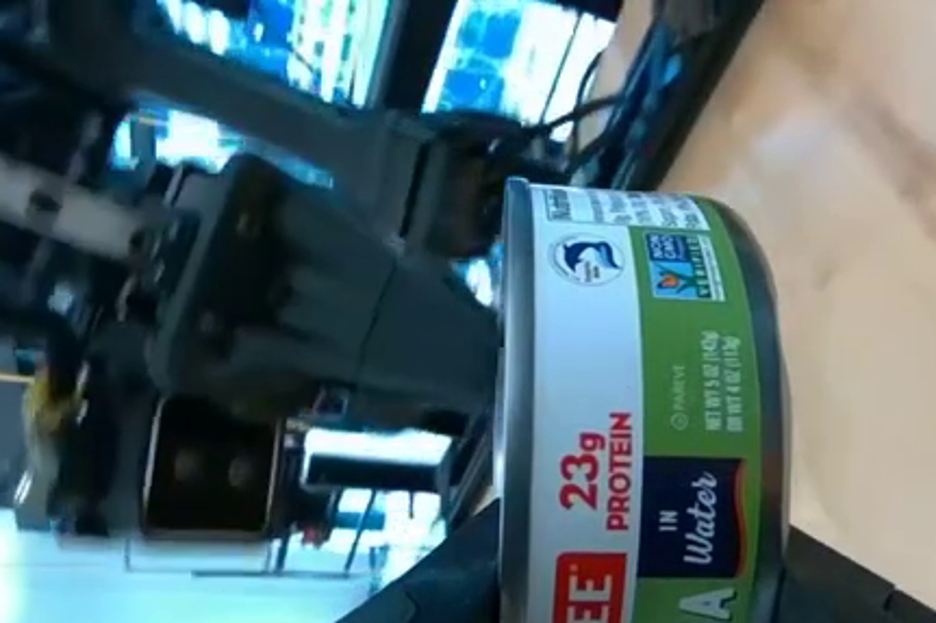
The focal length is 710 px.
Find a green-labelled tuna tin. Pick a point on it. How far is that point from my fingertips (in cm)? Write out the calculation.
Where the fingertips would meet: at (627, 519), depth ≈ 11.0 cm
Green-labelled tuna tin: at (654, 454), depth ≈ 8.1 cm
Forward = object depth - fingertip depth = 8.1 - 11.0 = -2.9 cm
Right of the fingertips ≈ 0.1 cm
Down from the fingertips ≈ -1.2 cm
Distance = √(forward² + right² + down²) = √((-2.9)² + 0.1² + (-1.2)²) = 3.1 cm
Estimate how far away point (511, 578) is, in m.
0.077
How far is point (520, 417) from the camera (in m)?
0.081
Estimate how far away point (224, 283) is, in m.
0.158
